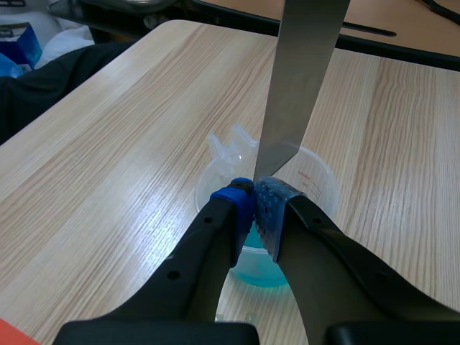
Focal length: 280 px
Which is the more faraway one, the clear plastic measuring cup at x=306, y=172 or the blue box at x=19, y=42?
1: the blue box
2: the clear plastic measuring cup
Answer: 1
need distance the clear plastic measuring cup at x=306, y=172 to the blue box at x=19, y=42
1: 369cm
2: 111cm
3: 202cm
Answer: 3
